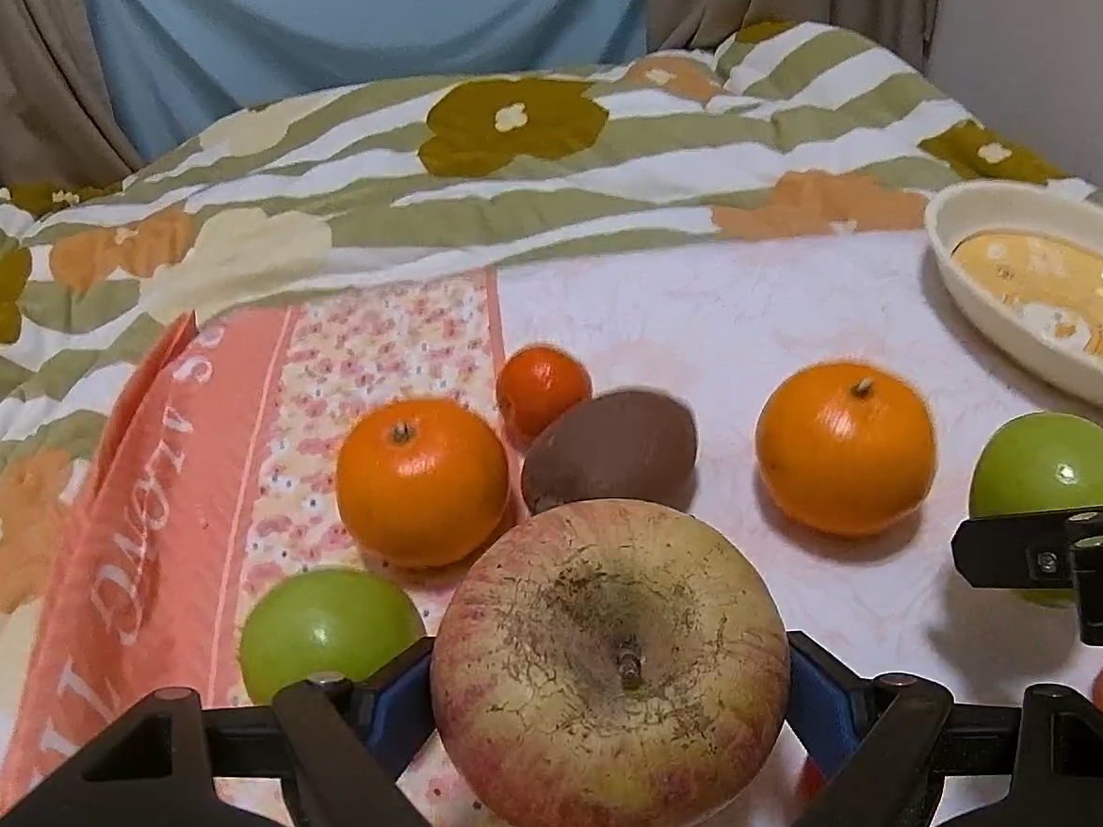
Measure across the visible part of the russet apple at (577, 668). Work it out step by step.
Actual size ~ 6.4 cm
Edges: (433, 666), (789, 673)
Size in the image = sqrt((789 - 433)**2 + (673 - 666)**2) = 356 px
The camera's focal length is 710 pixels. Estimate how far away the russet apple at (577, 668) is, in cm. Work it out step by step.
Distance from the camera = focal length * actual size / size in the image = 710 * 6.4 / 356 = 12.8 cm
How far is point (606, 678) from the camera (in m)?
0.115
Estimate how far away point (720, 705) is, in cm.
11.4
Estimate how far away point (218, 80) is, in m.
1.117
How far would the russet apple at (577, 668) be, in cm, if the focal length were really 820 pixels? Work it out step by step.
Distance from the camera = focal length * actual size / size in the image = 820 * 6.4 / 356 = 14.7 cm
